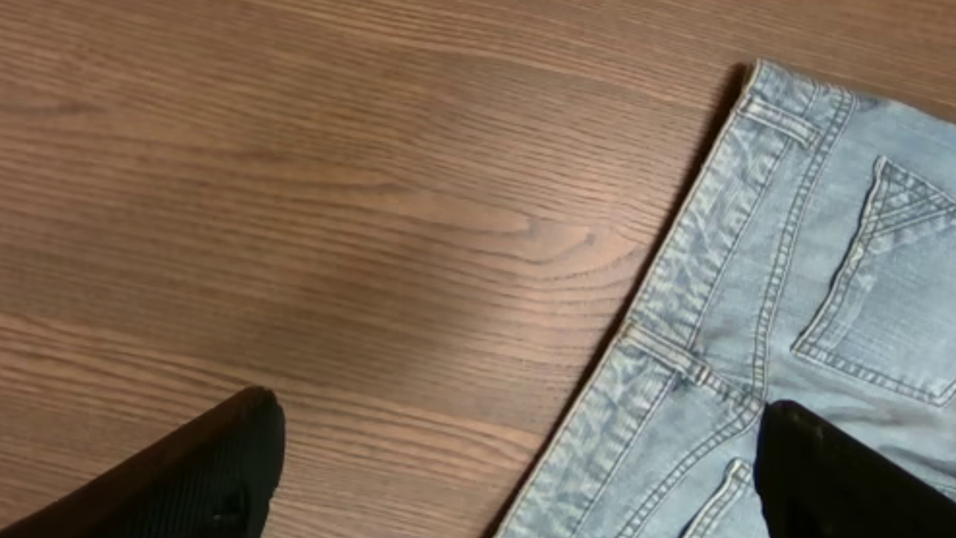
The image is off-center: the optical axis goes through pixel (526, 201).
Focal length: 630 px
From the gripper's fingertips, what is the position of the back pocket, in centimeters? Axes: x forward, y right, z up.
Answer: (29.6, 24.4, -4.5)
